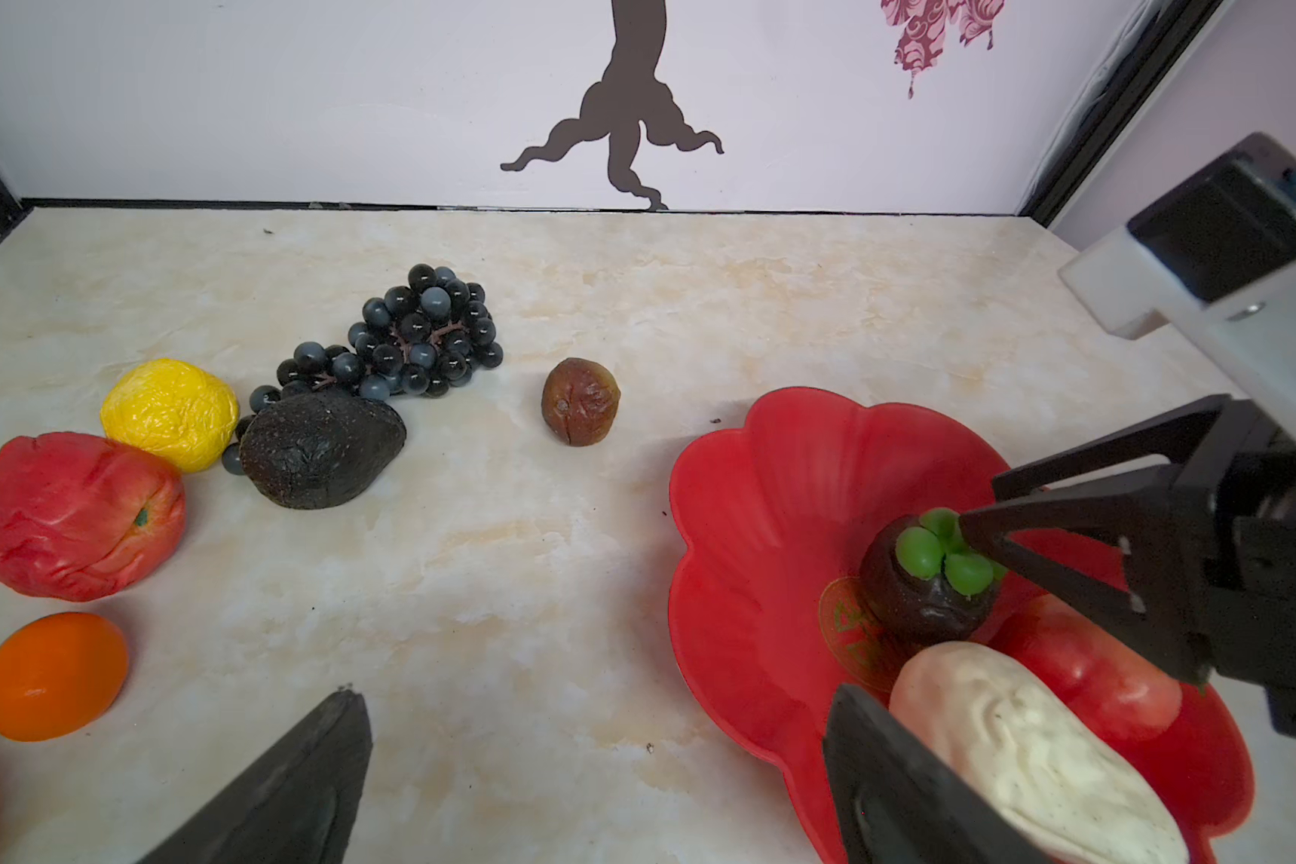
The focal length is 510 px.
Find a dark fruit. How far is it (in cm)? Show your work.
Position in the image: (580, 390)
Endpoints: (543, 394), (616, 411)
Size in the image = sqrt((616 - 543)^2 + (411 - 394)^2) = 75 px
Actual size: about 4.6 cm
Depth = focal length * actual size / size in the image = 510 * 4.6 / 75 = 31.3 cm
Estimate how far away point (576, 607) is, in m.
0.27
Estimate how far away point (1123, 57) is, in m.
0.60
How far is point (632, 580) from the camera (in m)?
0.28
